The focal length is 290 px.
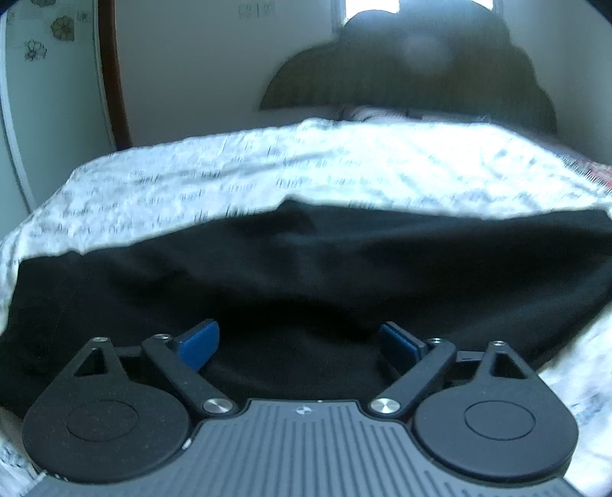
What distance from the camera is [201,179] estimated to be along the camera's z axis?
367 millimetres

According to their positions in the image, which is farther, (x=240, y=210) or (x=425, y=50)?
(x=425, y=50)

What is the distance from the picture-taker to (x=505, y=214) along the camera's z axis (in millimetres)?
267

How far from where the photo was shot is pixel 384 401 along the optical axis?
0.064 metres

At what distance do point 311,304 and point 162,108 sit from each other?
4.774ft

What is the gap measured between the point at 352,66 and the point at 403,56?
0.897 feet

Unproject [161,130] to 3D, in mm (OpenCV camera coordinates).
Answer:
(-736, -648, 1227)

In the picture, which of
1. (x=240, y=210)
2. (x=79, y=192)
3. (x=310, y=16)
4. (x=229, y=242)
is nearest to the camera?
(x=229, y=242)

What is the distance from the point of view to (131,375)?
0.265ft

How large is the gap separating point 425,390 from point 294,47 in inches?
56.12

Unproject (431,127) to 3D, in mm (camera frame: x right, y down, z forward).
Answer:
(342, -348, 653)

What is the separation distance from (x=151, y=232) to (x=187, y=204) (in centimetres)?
6.7

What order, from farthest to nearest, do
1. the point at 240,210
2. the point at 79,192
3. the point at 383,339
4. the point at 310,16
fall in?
the point at 310,16, the point at 79,192, the point at 240,210, the point at 383,339

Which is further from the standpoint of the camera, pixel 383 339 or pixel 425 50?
pixel 425 50

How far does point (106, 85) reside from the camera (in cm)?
96.8

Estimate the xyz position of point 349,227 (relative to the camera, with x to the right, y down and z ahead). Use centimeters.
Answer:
(3.3, -2.2, 20.8)

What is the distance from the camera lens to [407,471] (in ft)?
0.133

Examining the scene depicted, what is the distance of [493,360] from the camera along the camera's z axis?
7.6 cm

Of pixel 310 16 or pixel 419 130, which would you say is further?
pixel 310 16

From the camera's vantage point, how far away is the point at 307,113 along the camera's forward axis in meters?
1.254

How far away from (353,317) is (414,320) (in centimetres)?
3.8

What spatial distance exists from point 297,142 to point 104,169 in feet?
1.303

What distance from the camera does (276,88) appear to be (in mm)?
1174
